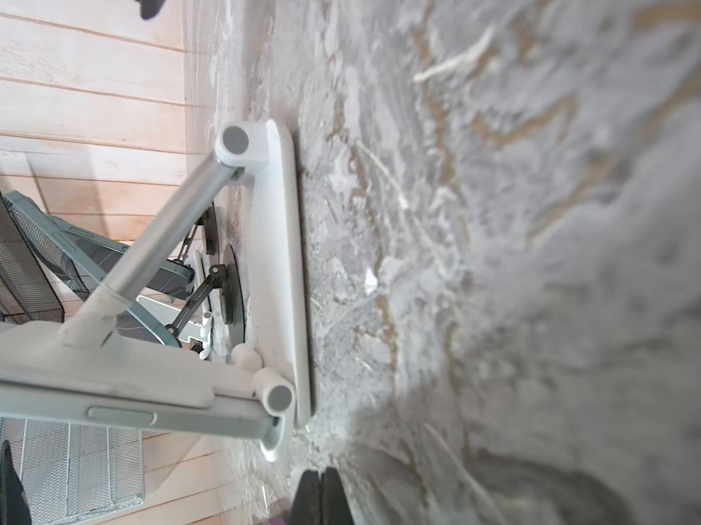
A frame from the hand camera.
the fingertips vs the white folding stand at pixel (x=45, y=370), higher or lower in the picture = lower
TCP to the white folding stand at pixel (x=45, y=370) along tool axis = 0.7 inches
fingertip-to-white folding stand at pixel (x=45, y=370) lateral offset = left by 3.0 inches
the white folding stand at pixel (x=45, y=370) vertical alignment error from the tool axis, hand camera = up by 1.0 inches
